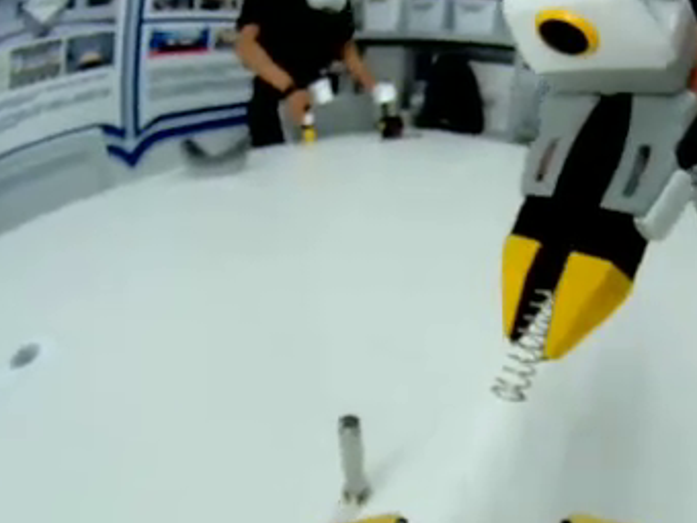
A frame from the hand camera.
What's nearer the camera in this picture, the point at (536, 298) or the point at (525, 411)? Answer in a sentence. The nearer to the camera, of the point at (536, 298) and the point at (525, 411), is the point at (536, 298).
Can you measure the point at (425, 238) to the point at (564, 413)? Answer in a sentence. The estimated distance from the point at (564, 413) to the point at (425, 238) is 13.4 inches.
camera-to-point at (449, 3) minus camera-to-point at (517, 464)? Use a full sentence. The distance from the camera to the point at (449, 3) minus the distance to the point at (517, 464) comes out to 77.0 inches.
Which is the closer of the two, the point at (425, 238) or the point at (203, 392)? Answer in a sentence. Between the point at (425, 238) and the point at (203, 392), the lens is nearest to the point at (203, 392).
Estimate the real-world distance between the point at (536, 298) and the point at (517, 464). Answer in a sentence. The segment joining the point at (536, 298) and the point at (517, 464) has a length of 4.6 inches.
